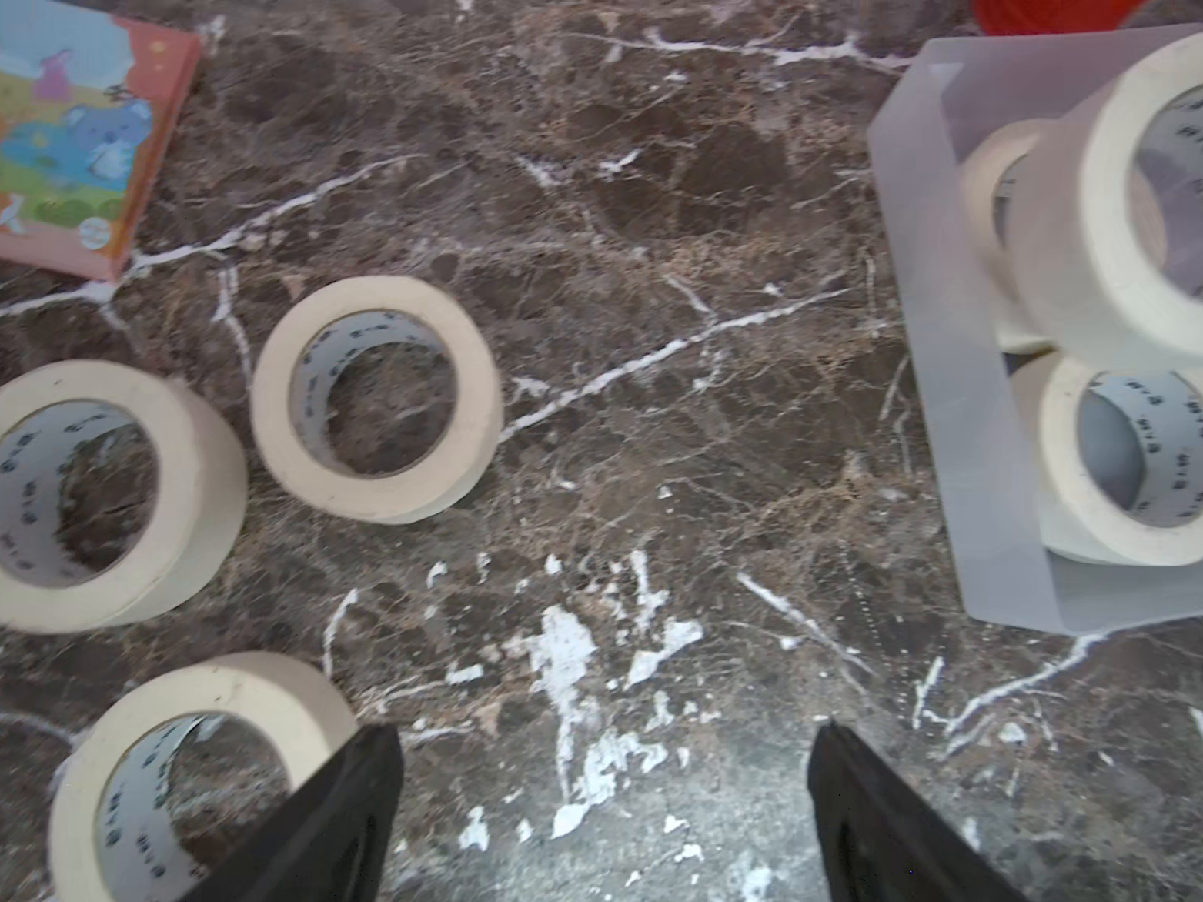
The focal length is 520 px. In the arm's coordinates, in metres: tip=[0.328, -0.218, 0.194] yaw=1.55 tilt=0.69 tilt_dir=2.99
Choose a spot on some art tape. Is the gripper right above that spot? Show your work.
Art tape: at (125, 870)
Spot straight below the gripper: (572, 638)
Gap right in the picture ≈ -0.191 m
Gap up in the picture ≈ -0.084 m
Picture right, in the arm's axes = (cos(yaw), sin(yaw)) = (cos(1.55), sin(1.55)) = (0.021, 1.000)
Picture up, in the arm's axes = (-sin(yaw), cos(yaw)) = (-1.000, 0.021)
Move = gap right · picture right + gap up · picture up = -0.191 · (0.021, 1.000) + (-0.084) · (-1.000, 0.021) = (0.080, -0.193) m
Target = tip + move = (0.328, -0.218) + (0.080, -0.193) = (0.408, -0.411) m
Distance to move = √(0.080² + (-0.193)²) = 0.209 m
Lined up (within 0.02 m)? 0.209 ≥ 0.02, so no
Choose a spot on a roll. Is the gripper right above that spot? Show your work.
Roll: at (12, 572)
Spot straight below the gripper: (572, 638)
Gap right in the picture ≈ -0.249 m
Gap up in the picture ≈ 0.033 m
Picture right, in the arm's axes = (cos(yaw), sin(yaw)) = (cos(1.55), sin(1.55)) = (0.021, 1.000)
Picture up, in the arm's axes = (-sin(yaw), cos(yaw)) = (-1.000, 0.021)
Move = gap right · picture right + gap up · picture up = -0.249 · (0.021, 1.000) + 0.033 · (-1.000, 0.021) = (-0.038, -0.248) m
Target = tip + move = (0.328, -0.218) + (-0.038, -0.248) = (0.290, -0.466) m
Distance to move = √((-0.038)² + (-0.248)²) = 0.251 m
Lined up (within 0.02 m)? 0.251 ≥ 0.02, so no
